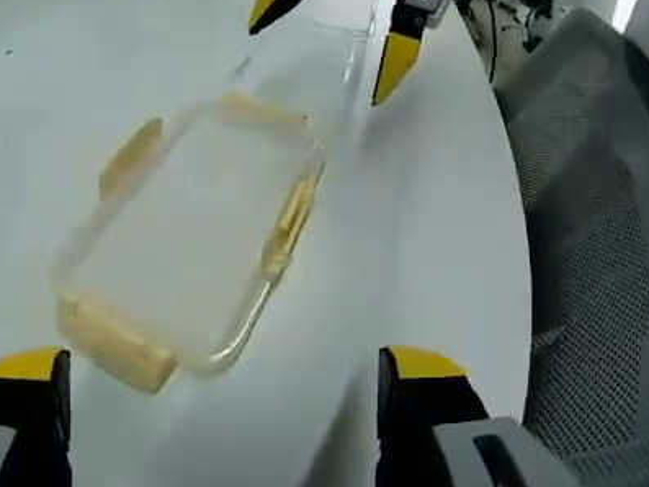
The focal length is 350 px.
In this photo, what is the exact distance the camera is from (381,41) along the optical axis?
1.221ft

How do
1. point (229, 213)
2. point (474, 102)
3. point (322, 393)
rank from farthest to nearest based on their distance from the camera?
point (474, 102) → point (229, 213) → point (322, 393)

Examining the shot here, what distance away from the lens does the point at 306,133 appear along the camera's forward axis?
0.804 ft

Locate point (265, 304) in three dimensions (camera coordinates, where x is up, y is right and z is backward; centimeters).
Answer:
(-3.1, -2.8, -17.0)

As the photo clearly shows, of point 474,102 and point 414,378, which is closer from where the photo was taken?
point 414,378

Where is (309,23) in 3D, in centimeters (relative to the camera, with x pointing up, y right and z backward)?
(26.8, -0.6, -36.8)

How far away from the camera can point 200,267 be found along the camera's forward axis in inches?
6.78

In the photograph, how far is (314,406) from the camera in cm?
14.9

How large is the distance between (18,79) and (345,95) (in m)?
0.343

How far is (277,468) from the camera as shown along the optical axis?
0.130 meters

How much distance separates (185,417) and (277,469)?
4.7 centimetres

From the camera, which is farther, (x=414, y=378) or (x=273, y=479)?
(x=273, y=479)

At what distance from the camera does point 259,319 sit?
0.544ft

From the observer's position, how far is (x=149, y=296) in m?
0.157

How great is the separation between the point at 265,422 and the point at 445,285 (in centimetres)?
12.5

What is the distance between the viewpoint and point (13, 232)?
150mm

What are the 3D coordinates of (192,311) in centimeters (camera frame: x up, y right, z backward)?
(-3.5, -6.3, -15.9)

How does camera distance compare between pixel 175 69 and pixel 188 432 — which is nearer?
pixel 188 432

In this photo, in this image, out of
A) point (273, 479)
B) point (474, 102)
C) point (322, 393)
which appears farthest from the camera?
point (474, 102)

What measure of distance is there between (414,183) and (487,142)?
0.117 m

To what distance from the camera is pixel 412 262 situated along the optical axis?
203 millimetres

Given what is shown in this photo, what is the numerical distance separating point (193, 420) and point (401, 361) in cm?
9.3

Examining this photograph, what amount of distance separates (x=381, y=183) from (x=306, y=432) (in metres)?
0.161
